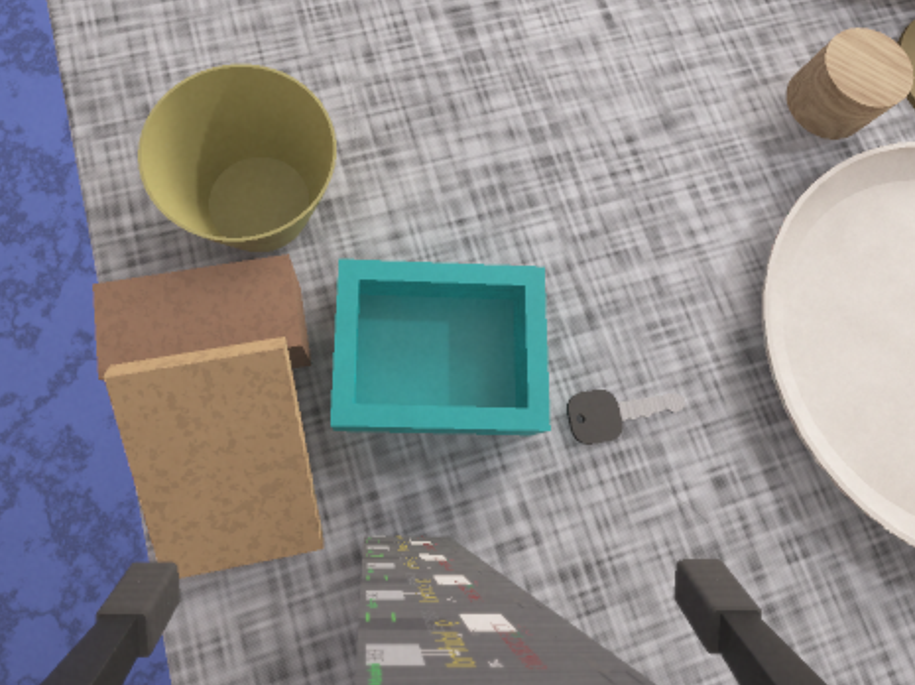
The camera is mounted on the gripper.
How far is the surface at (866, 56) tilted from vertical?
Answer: 90 deg
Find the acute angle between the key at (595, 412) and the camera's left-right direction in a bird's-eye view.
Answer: 10 deg
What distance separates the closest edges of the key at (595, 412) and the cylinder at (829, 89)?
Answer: 6 inches
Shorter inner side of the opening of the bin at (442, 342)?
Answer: 2 inches
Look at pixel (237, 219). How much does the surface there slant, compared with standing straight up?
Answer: 90 deg
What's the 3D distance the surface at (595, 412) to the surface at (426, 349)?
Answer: 3 inches
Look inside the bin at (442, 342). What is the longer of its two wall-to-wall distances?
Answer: 3 inches
